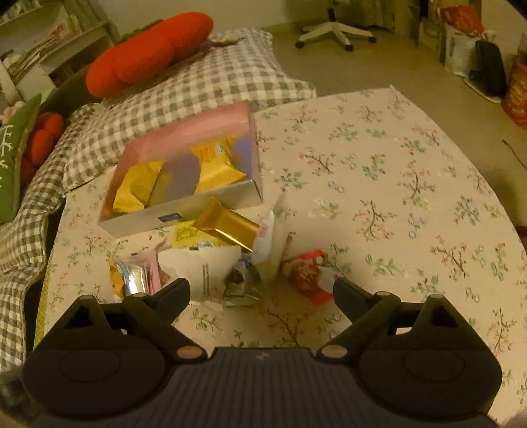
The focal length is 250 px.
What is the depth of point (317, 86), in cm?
103.4
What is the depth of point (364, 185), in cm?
28.7
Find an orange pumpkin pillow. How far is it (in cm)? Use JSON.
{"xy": [138, 58], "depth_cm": 38.6}
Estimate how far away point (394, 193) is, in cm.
27.1
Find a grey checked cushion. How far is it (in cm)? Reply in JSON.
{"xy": [244, 70], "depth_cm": 40.5}
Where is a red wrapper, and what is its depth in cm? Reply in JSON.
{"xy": [308, 272], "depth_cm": 21.3}
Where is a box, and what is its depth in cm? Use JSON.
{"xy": [165, 211], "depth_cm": 29.8}
